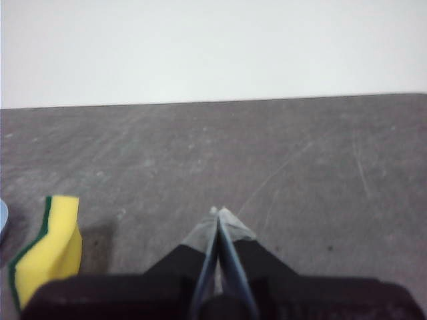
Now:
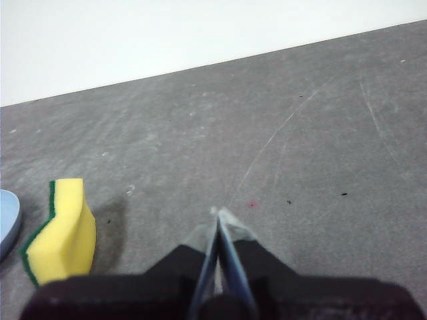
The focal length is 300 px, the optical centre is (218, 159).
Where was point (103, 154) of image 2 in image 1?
[98, 173]
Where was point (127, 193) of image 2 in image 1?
[118, 217]
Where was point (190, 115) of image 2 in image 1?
[189, 147]
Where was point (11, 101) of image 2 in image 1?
[12, 105]
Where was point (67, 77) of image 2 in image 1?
[72, 91]
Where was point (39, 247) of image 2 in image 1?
[28, 263]
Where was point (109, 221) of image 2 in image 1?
[96, 243]
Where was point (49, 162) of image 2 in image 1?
[42, 173]
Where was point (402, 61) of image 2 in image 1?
[393, 128]
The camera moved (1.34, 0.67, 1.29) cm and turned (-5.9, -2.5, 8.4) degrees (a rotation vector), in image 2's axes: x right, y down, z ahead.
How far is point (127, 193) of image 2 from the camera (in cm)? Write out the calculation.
Match in image 1: (118, 217)
Lens distortion: small
Corrected for the turn = (118, 217) rotated by (5.9, 2.5, -8.4) degrees = (141, 198)
Shift in x = 141 − 127 = 14 px
Pixels from centre = 141 − 218 = -77 px
Depth = (focal length × move right − pixels from centre × move ahead) ÷ shift = (300 × 1.34 − (-77) × 1.29) ÷ 14 = (402 − (-99.33)) ÷ 14 = 501.33 ÷ 14 = 35.8 cm
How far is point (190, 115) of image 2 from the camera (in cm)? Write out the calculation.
Match in image 1: (189, 147)
Lens distortion: small
Corrected for the turn = (189, 147) rotated by (5.9, 2.5, -8.4) degrees = (198, 119)
Shift in x = 198 − 190 = 8 px, too small to triangulate
Estimated depth ≈ 51.5 cm
